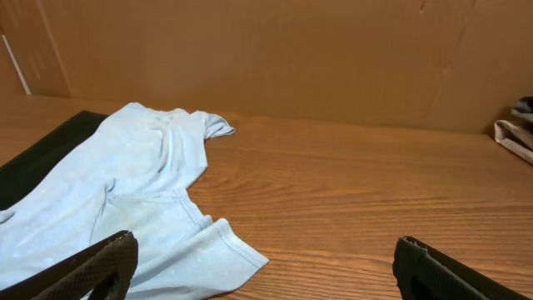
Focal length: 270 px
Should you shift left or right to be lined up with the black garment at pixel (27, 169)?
left
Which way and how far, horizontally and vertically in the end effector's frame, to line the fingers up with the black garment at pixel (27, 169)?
left 12.8 inches; down 4.3 inches
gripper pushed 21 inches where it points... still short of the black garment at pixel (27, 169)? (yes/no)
no
